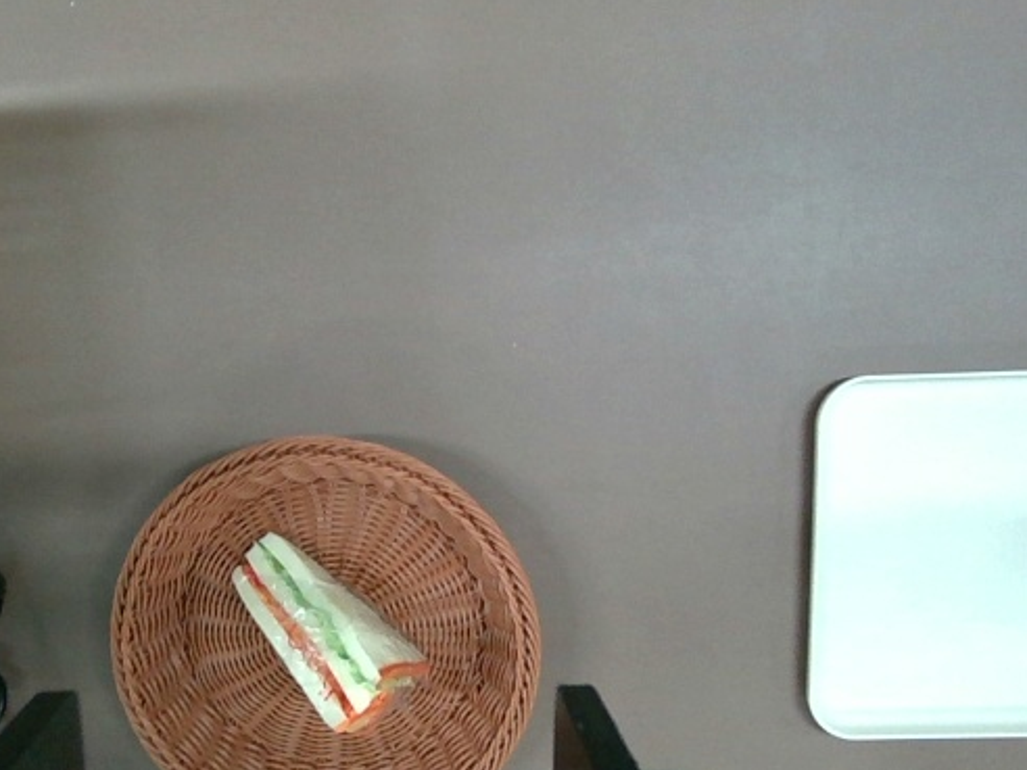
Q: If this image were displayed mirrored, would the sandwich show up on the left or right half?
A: right
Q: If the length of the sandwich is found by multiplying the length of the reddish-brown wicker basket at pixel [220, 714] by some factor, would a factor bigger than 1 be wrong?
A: yes
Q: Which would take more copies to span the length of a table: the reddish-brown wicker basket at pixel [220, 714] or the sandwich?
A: the sandwich
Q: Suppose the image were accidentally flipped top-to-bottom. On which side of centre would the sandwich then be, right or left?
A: left
